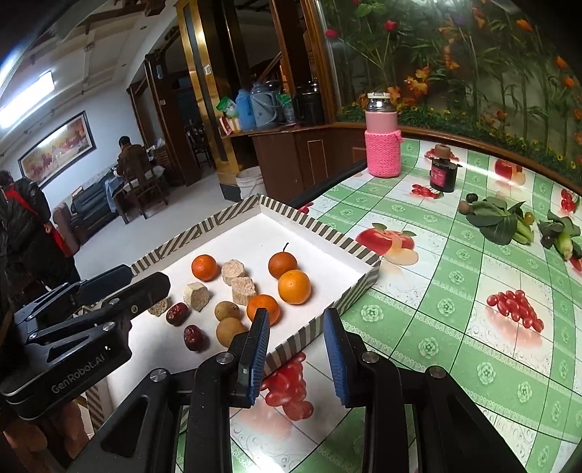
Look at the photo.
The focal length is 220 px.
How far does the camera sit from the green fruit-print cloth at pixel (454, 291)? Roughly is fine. around 199 millimeters
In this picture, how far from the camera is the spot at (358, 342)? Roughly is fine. around 90 millimeters
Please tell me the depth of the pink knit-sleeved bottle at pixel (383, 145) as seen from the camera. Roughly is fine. around 386 millimeters
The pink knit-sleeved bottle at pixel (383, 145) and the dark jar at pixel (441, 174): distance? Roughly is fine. around 132 millimeters
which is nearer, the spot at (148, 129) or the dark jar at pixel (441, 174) the dark jar at pixel (441, 174)
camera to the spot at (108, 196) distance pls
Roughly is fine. around 2470 millimeters
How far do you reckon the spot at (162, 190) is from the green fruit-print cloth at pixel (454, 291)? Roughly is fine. around 3509 millimeters
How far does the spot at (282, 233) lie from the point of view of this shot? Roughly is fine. around 316 millimeters
